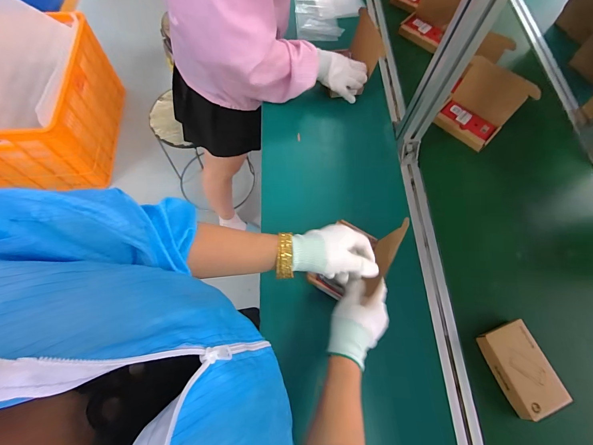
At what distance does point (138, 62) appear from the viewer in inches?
80.86

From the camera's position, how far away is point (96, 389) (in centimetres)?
16.6

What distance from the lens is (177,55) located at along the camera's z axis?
0.75 meters

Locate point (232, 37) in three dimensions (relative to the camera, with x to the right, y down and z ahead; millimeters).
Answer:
(-110, -321, 539)

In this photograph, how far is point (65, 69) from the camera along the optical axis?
1268mm

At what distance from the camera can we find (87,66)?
1.51 m

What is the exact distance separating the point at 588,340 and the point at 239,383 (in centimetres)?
84.0

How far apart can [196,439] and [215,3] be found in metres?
0.58

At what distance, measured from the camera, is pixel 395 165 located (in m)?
0.70

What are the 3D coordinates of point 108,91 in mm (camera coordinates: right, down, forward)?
(-1012, -704, 1673)

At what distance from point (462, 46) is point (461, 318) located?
2.199ft

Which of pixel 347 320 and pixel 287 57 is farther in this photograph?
pixel 287 57

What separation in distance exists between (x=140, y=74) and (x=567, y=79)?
2.24 metres

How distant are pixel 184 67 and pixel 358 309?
0.69 m

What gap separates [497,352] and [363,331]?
0.27 m

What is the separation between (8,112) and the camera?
1447 millimetres

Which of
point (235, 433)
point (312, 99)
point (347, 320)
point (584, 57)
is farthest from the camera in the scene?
point (584, 57)

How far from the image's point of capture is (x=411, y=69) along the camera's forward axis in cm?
94.7

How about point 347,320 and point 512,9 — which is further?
point 512,9

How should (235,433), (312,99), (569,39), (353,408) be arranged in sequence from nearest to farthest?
(235,433) → (353,408) → (312,99) → (569,39)

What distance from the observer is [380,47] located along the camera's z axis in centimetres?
71.5

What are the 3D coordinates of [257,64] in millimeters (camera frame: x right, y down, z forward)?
(-73, -297, 586)

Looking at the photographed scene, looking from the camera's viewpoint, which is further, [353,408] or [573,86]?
[573,86]
